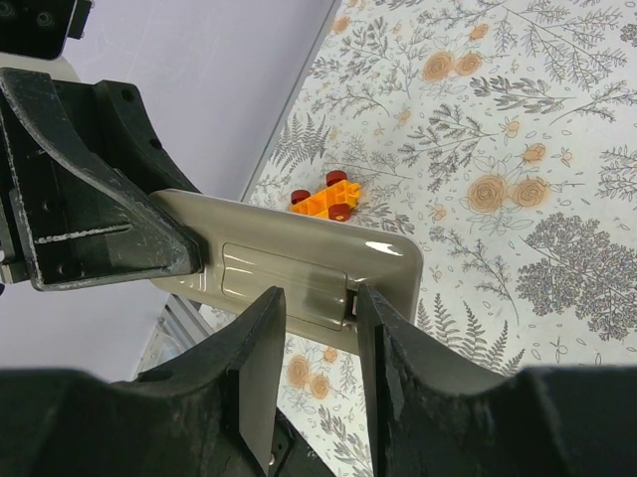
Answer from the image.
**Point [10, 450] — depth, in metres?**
Depth: 0.030 m.

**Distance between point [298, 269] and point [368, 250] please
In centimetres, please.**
It comes to 2.9 cm.

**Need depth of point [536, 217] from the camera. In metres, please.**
0.382 m, roughly.

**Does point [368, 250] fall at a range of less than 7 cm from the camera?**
no

